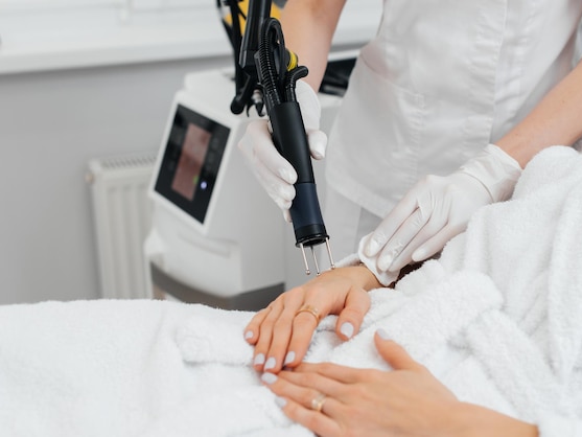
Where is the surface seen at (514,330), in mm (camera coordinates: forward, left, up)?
(779, -234, -118)

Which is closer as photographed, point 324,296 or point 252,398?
point 252,398

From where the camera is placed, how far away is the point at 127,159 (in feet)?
6.71

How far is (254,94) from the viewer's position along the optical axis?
121cm

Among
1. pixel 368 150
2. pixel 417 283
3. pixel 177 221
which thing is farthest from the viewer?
pixel 177 221

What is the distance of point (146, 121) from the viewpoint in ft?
6.72

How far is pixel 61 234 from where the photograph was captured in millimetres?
2072

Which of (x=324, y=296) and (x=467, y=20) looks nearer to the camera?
(x=324, y=296)

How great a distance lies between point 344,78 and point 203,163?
0.38 meters

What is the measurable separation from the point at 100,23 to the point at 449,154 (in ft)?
3.87

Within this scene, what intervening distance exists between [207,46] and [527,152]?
1120 mm

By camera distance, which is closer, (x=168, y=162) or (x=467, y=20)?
(x=467, y=20)

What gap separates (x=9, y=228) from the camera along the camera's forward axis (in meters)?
2.02

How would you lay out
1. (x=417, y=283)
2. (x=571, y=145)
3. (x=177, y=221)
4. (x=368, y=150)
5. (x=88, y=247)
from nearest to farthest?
1. (x=417, y=283)
2. (x=571, y=145)
3. (x=368, y=150)
4. (x=177, y=221)
5. (x=88, y=247)

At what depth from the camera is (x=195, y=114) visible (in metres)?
1.64

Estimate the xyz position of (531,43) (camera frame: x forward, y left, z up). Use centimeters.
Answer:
(120, -39, 28)

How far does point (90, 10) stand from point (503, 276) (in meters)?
1.56

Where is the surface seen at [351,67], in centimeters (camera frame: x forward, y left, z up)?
(177, -14, 36)

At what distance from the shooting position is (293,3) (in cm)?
134

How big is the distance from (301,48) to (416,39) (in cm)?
20

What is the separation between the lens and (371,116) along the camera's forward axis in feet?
4.48

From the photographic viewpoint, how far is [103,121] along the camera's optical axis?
201cm

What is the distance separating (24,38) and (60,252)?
0.58 metres
